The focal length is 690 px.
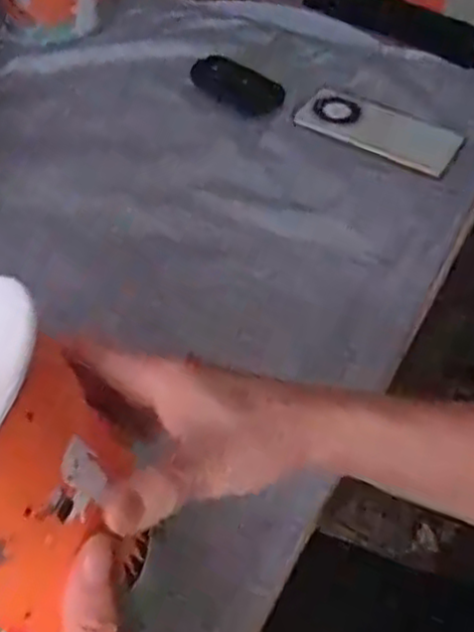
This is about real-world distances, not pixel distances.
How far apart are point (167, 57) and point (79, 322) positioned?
36.6 centimetres

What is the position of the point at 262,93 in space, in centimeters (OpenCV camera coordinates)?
(3.0, -23.9, 72.1)

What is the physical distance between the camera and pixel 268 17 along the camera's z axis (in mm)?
841

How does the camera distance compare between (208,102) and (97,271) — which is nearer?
(97,271)

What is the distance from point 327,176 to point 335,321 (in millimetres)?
168

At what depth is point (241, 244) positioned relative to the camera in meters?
0.595

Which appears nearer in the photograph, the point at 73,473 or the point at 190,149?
the point at 73,473

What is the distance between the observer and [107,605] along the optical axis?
28.9cm

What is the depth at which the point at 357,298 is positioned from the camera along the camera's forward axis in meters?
0.575

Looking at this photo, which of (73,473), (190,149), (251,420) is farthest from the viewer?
(190,149)

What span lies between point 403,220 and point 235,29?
34.8 centimetres

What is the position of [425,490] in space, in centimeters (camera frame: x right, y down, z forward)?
(9.6, 8.7, 39.1)

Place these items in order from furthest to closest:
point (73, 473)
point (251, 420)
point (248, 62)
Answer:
point (248, 62) > point (251, 420) > point (73, 473)

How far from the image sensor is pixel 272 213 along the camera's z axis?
62.3cm

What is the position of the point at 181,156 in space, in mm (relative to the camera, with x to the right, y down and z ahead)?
(-53, -153, 649)

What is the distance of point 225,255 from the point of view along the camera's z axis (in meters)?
0.585

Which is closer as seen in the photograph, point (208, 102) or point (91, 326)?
point (91, 326)

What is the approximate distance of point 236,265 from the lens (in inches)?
22.82

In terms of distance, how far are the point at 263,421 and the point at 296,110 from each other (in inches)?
17.25

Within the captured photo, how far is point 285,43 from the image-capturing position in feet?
2.538

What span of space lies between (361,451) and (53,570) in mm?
162

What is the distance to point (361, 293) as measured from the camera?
0.578 meters

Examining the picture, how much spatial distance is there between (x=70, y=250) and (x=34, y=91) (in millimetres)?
237
